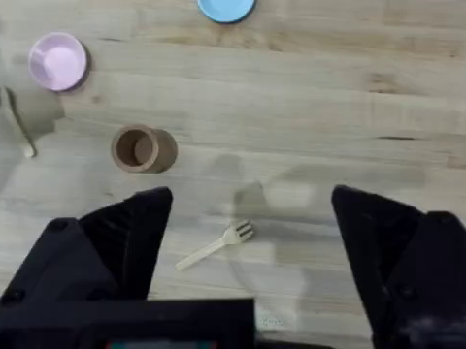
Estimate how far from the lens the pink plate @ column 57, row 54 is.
48.3cm
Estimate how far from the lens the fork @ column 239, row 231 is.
46.4cm
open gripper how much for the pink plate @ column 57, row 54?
7.9cm
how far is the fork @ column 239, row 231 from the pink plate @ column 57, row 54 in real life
34.3cm
